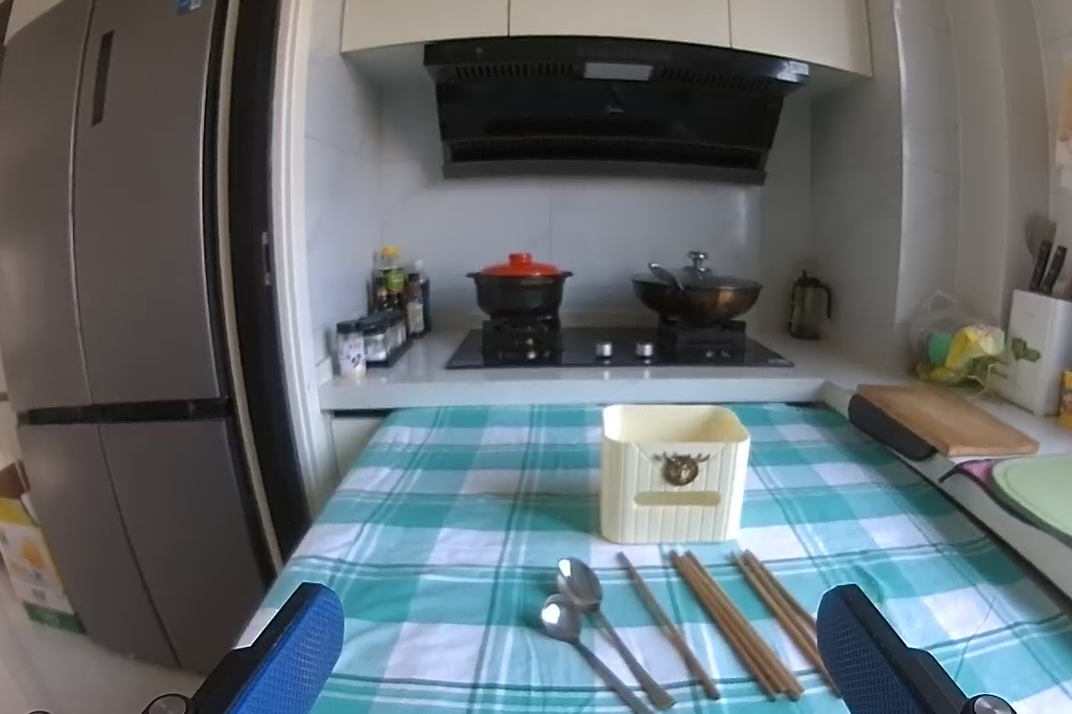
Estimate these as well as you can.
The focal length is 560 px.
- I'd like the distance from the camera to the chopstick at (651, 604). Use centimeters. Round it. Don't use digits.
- Fifty-two centimetres
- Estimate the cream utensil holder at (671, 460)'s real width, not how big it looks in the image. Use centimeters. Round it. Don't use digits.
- Sixteen centimetres
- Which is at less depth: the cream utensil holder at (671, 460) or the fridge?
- The cream utensil holder
